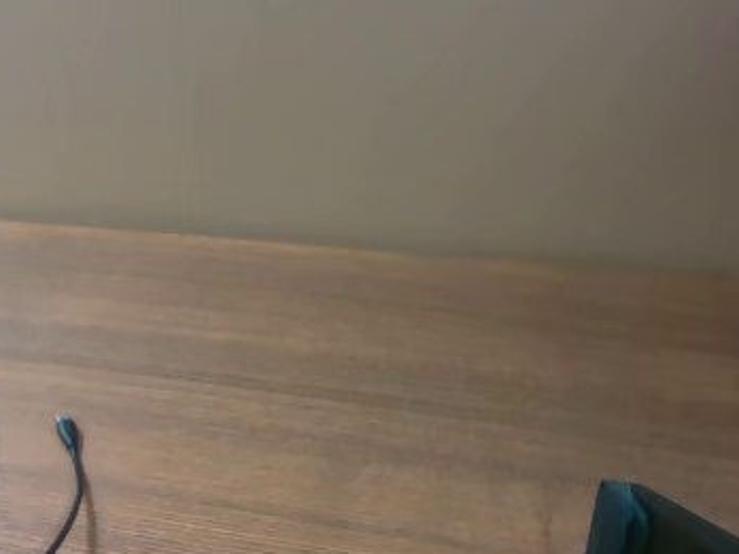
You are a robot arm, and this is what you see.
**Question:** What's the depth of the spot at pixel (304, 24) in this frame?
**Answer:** roughly 56.3 cm

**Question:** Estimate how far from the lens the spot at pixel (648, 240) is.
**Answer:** roughly 63.8 cm

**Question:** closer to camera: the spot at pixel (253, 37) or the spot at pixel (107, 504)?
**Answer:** the spot at pixel (107, 504)

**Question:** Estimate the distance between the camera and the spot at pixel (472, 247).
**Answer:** roughly 64.9 cm

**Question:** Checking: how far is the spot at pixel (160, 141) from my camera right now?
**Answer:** roughly 61.4 cm

